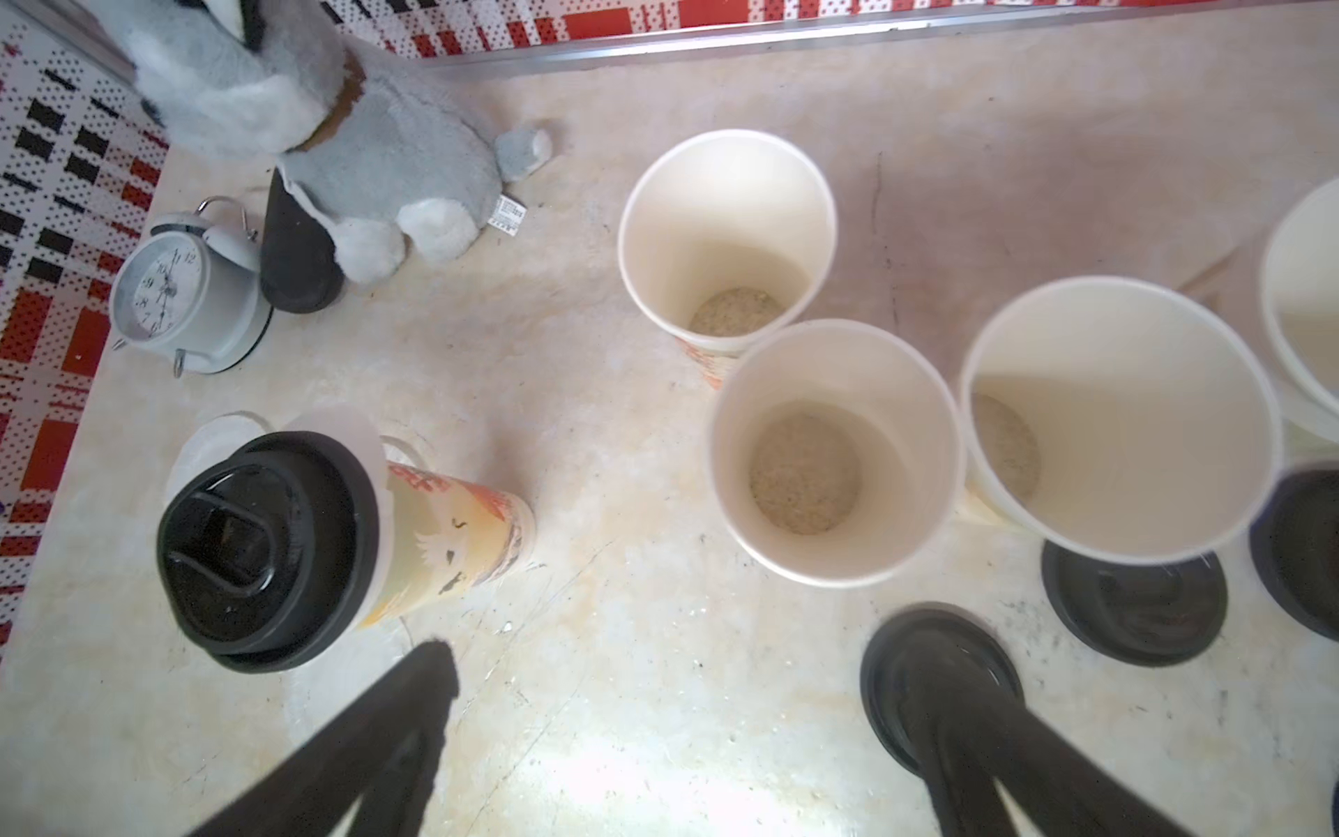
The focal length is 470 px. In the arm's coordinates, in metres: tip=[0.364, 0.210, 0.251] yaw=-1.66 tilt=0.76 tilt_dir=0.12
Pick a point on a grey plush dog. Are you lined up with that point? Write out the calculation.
Grey plush dog: at (253, 79)
Going straight down, the gripper lands at: (744, 593)
Offset right in the image: about -0.260 m
Offset up in the image: about 0.262 m
Image right, in the arm's axes = (cos(yaw), sin(yaw)) = (cos(-1.66), sin(-1.66)) = (-0.089, -0.996)
Image up, in the arm's axes = (-sin(yaw), cos(yaw)) = (0.996, -0.089)
Move = offset right * image right + offset up * image up = -0.260 * (-0.089, -0.996) + 0.262 * (0.996, -0.089) = (0.284, 0.236) m
Goal = tip + move = (0.364, 0.210) + (0.284, 0.236) = (0.648, 0.446) m
Distance to move = sqrt(0.284^2 + 0.236^2) = 0.369 m
Lined up (within 0.02 m)? 0.369 >= 0.02, so no
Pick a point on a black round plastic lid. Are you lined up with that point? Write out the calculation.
Black round plastic lid: at (1146, 614)
Going straight down, the gripper lands at: (744, 593)
Offset right in the image: about 0.224 m
Offset up in the image: about -0.005 m
Image right, in the arm's axes = (cos(yaw), sin(yaw)) = (cos(-1.66), sin(-1.66)) = (-0.089, -0.996)
Image up, in the arm's axes = (-sin(yaw), cos(yaw)) = (0.996, -0.089)
Move = offset right * image right + offset up * image up = 0.224 * (-0.089, -0.996) + (-0.005) * (0.996, -0.089) = (-0.025, -0.223) m
Goal = tip + move = (0.364, 0.210) + (-0.025, -0.223) = (0.339, -0.013) m
Distance to move = sqrt((-0.025)^2 + (-0.223)^2) = 0.224 m
Lined up (within 0.02 m)? 0.224 >= 0.02, so no
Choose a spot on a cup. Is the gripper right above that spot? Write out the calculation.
Cup: at (732, 210)
Going straight down, the gripper lands at: (744, 593)
Offset right in the image: about 0.008 m (measured in the arm's xy plane; from this camera angle, the point appears left of the landing spot)
Offset up in the image: about 0.173 m
Image right, in the arm's axes = (cos(yaw), sin(yaw)) = (cos(-1.66), sin(-1.66)) = (-0.089, -0.996)
Image up, in the arm's axes = (-sin(yaw), cos(yaw)) = (0.996, -0.089)
Move = offset right * image right + offset up * image up = 0.008 * (-0.089, -0.996) + 0.173 * (0.996, -0.089) = (0.172, -0.023) m
Goal = tip + move = (0.364, 0.210) + (0.172, -0.023) = (0.536, 0.187) m
Distance to move = sqrt(0.172^2 + (-0.023)^2) = 0.174 m
Lined up (within 0.02 m)? 0.174 >= 0.02, so no
